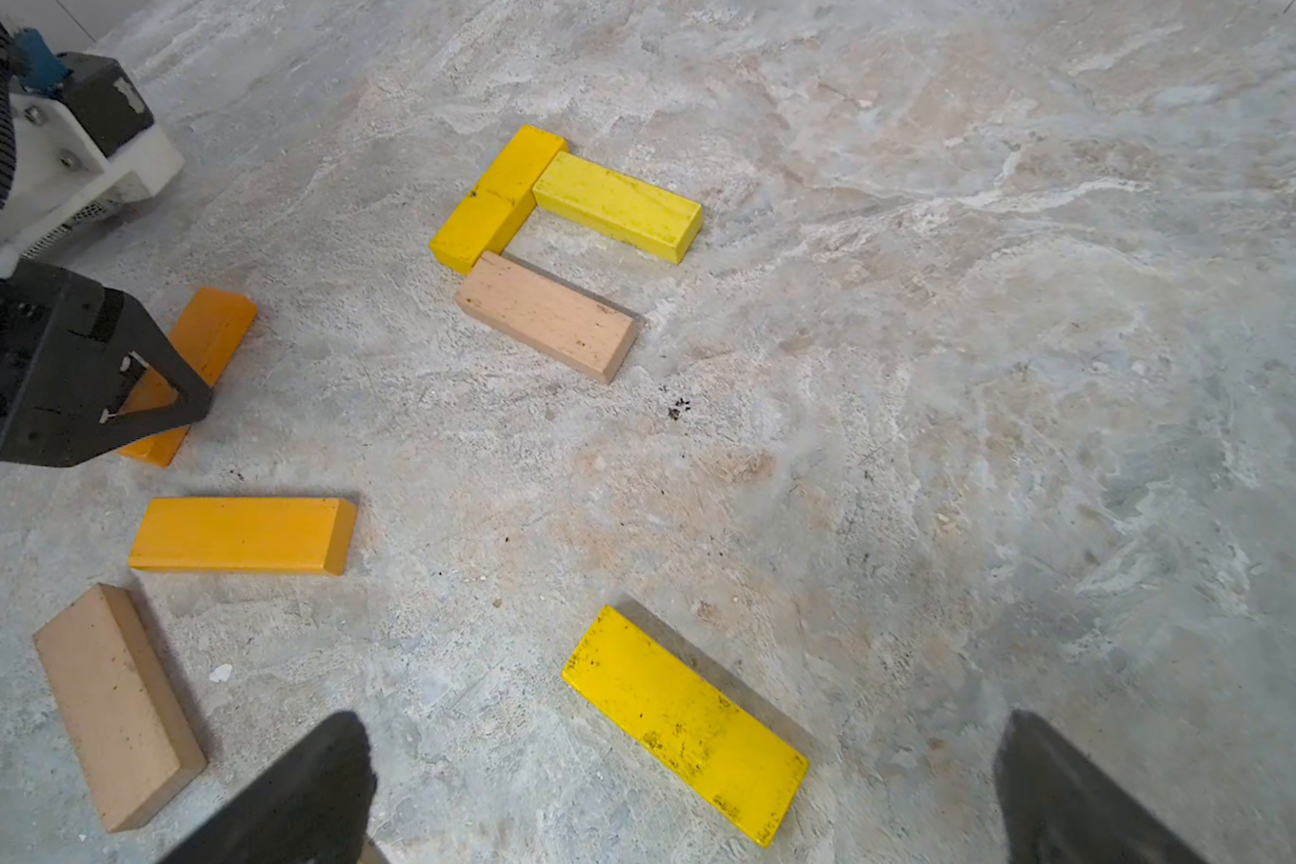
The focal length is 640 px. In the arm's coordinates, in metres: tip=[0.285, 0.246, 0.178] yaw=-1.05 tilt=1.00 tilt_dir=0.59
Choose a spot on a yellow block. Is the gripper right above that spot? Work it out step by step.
Yellow block: at (741, 766)
Where the gripper would land: (714, 764)
Error right in the picture ≈ 0.010 m
Error up in the picture ≈ 0.000 m
Picture right, in the arm's axes = (cos(yaw), sin(yaw)) = (cos(-1.05), sin(-1.05)) = (0.498, -0.867)
Picture up, in the arm's axes = (-sin(yaw), cos(yaw)) = (0.867, 0.498)
Move = error right · picture right + error up · picture up = 0.010 · (0.498, -0.867) + 0.000 · (0.867, 0.498) = (0.005, -0.009) m
New position = tip + move = (0.285, 0.246) + (0.005, -0.009) = (0.290, 0.237) m
Length of the move = √(0.005² + (-0.009)²) = 0.010 m
Lined up (within 0.02 m)? 0.010 < 0.02, so yes
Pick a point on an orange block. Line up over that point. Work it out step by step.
Orange block: at (220, 313)
Where the gripper would land: (714, 764)
Error right in the picture ≈ -0.257 m
Error up in the picture ≈ 0.191 m
Picture right, in the arm's axes = (cos(yaw), sin(yaw)) = (cos(-1.05), sin(-1.05)) = (0.498, -0.867)
Picture up, in the arm's axes = (-sin(yaw), cos(yaw)) = (0.867, 0.498)
Move = error right · picture right + error up · picture up = -0.257 · (0.498, -0.867) + 0.191 · (0.867, 0.498) = (0.038, 0.318) m
New position = tip + move = (0.285, 0.246) + (0.038, 0.318) = (0.323, 0.564) m
Length of the move = √(0.038² + 0.318²) = 0.320 m
Lined up to begin with (within 0.02 m)? 0.320 ≥ 0.02, so no
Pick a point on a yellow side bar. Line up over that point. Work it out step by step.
Yellow side bar: at (652, 218)
Where the gripper would land: (714, 764)
Error right in the picture ≈ -0.027 m
Error up in the picture ≈ 0.231 m
Picture right, in the arm's axes = (cos(yaw), sin(yaw)) = (cos(-1.05), sin(-1.05)) = (0.498, -0.867)
Picture up, in the arm's axes = (-sin(yaw), cos(yaw)) = (0.867, 0.498)
Move = error right · picture right + error up · picture up = -0.027 · (0.498, -0.867) + 0.231 · (0.867, 0.498) = (0.187, 0.138) m
New position = tip + move = (0.285, 0.246) + (0.187, 0.138) = (0.472, 0.384) m
Length of the move = √(0.187² + 0.138²) = 0.232 m
Lined up to begin with (within 0.02 m)? 0.232 ≥ 0.02, so no
